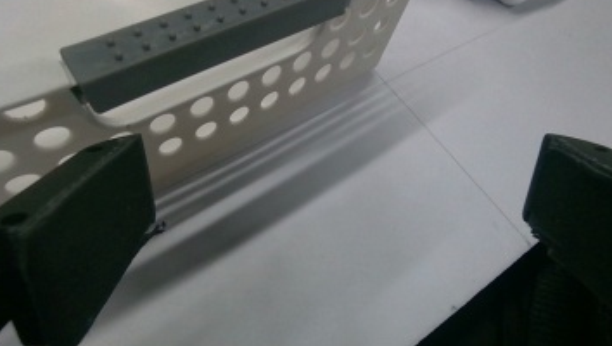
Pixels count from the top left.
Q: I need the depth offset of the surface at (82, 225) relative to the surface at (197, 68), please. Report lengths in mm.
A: -30 mm
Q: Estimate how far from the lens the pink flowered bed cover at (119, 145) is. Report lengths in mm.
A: No pink flowered bed cover in this image
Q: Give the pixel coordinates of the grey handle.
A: (208, 30)
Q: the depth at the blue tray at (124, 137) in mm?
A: Not in view
